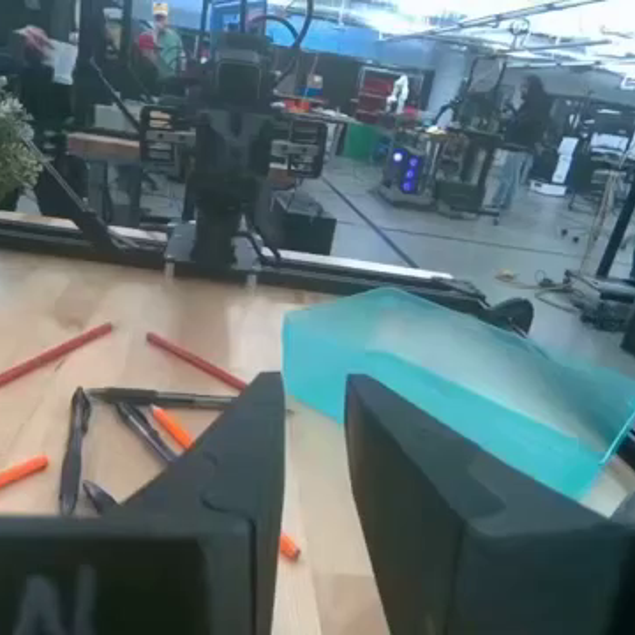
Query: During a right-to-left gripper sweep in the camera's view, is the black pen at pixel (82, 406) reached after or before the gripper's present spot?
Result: after
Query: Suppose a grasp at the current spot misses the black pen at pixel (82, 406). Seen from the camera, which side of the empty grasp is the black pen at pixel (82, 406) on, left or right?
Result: left
